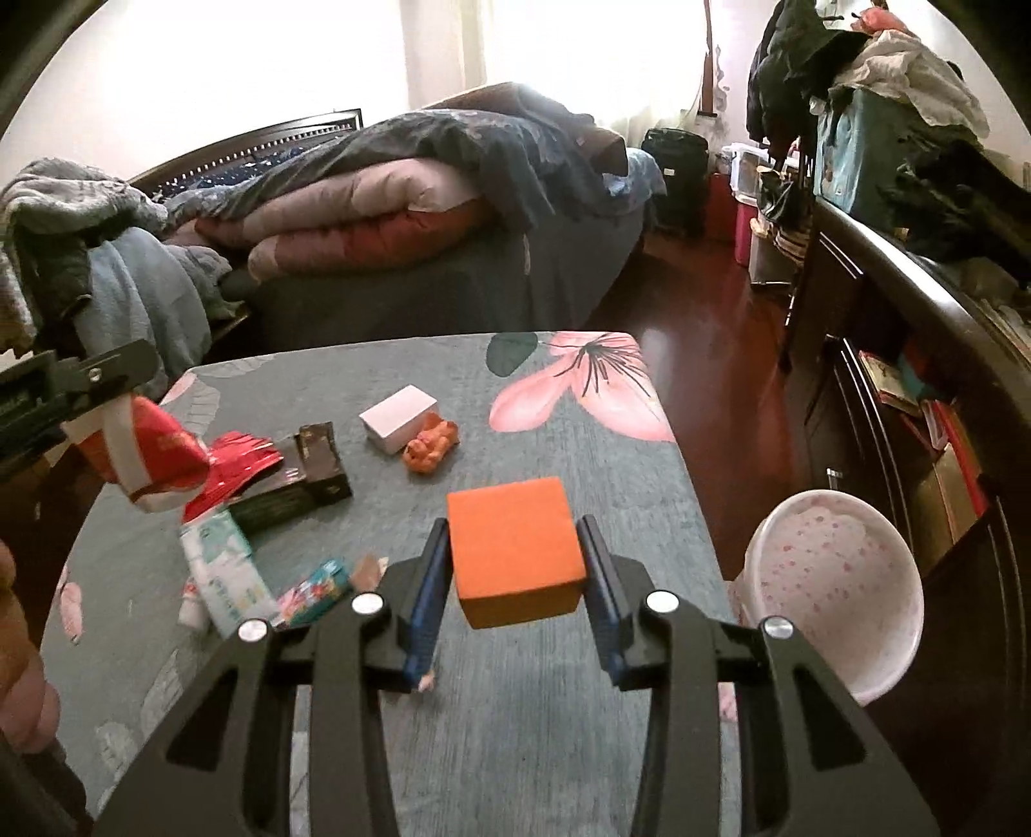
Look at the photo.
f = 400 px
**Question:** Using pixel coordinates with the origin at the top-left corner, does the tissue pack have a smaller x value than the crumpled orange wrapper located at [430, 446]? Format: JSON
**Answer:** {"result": "yes"}

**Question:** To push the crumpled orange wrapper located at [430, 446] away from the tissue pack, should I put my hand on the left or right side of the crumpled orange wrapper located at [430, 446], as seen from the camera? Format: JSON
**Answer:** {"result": "left"}

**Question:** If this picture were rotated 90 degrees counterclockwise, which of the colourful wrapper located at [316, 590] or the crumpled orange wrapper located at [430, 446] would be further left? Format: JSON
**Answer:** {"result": "the crumpled orange wrapper"}

